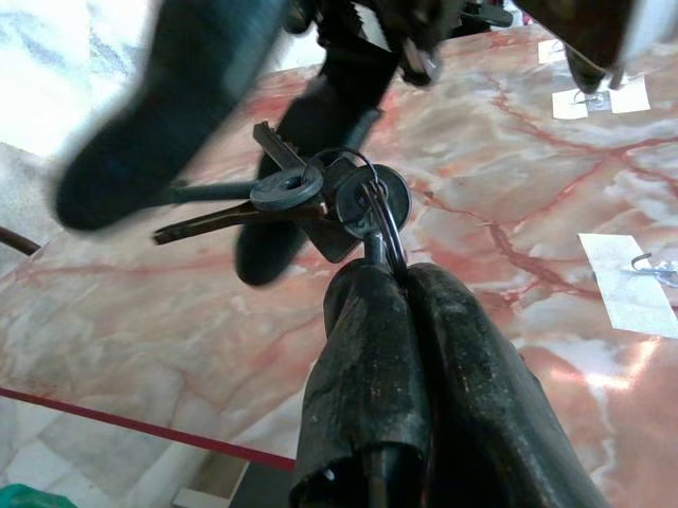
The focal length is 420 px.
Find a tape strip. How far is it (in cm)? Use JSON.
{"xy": [634, 298], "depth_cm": 26.1}
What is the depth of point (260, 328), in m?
0.327
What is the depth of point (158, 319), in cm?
36.9
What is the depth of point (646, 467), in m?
0.191
